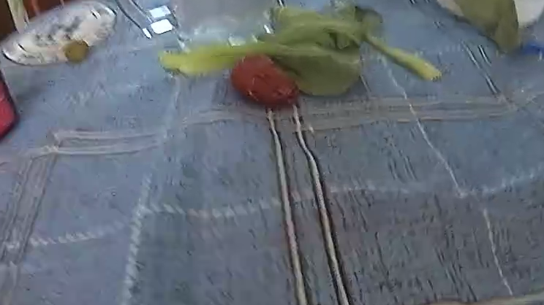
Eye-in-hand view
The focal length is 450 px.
Operator: Could you estimate how far the white bowl is from the camera?
Robot: 33 cm
Operator: Does the red fruit stretch wider than 5 cm?
Robot: No
Operator: What's the z-distance of the blue checked tablecloth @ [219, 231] from the camera?
Robot: 20 cm
Operator: Quick one: depth of the red fruit?
Robot: 26 cm
